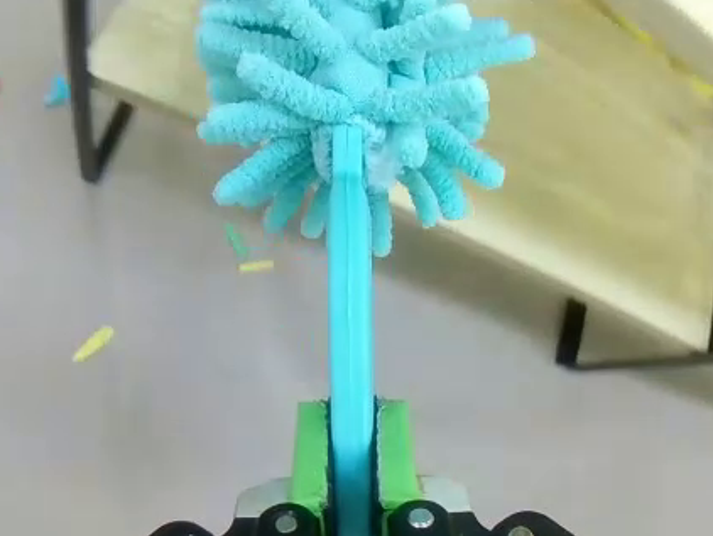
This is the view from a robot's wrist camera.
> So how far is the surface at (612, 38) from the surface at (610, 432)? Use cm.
34 cm or so.
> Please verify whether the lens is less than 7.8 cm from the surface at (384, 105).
No
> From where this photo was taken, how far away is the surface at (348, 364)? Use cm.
Around 13 cm.
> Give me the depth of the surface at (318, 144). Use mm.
132 mm, roughly.
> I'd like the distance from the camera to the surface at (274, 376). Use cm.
Depth: 41 cm.
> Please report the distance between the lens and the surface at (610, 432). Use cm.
51 cm or so.
